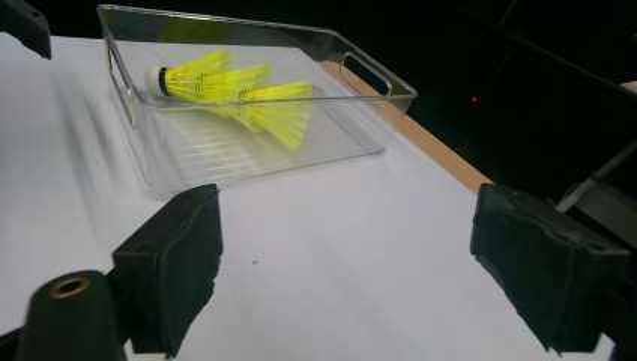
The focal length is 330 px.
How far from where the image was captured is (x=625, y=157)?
1.224m

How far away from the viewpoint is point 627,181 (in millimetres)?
1260

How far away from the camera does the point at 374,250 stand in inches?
10.37

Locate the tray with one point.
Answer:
(376,77)

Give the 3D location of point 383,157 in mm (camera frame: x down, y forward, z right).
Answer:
(-28, 373, 76)

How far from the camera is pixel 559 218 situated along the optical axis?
0.239 feet

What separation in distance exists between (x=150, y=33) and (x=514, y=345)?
0.395 metres

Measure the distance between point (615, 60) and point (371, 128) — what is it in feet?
4.630

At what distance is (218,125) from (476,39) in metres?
1.369

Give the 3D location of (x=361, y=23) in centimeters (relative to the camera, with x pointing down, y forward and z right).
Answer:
(-63.0, 129.3, 17.6)

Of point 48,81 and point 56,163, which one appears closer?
point 56,163

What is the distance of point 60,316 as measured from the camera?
51 millimetres

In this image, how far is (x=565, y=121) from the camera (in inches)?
51.93

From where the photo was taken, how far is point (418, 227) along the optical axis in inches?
11.79

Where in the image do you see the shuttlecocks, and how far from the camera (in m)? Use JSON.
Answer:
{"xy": [233, 84], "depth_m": 0.299}

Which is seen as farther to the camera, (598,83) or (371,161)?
(598,83)

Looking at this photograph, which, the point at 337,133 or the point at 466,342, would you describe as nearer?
the point at 466,342

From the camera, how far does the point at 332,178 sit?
317 mm

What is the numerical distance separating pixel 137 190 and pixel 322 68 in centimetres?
29.6
